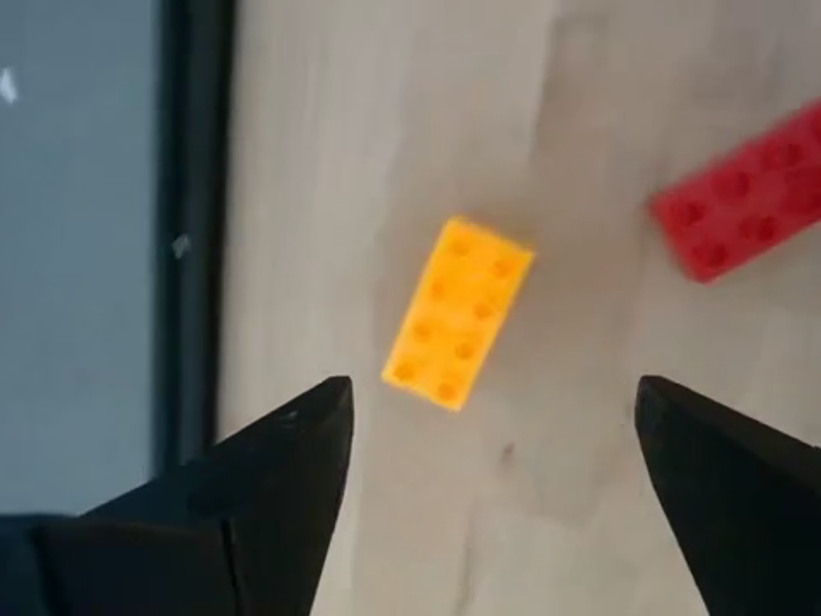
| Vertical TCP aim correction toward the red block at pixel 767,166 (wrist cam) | up |
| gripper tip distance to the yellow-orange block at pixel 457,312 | 8.3 cm |
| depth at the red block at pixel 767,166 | 16.8 cm |
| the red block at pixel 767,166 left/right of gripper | right |
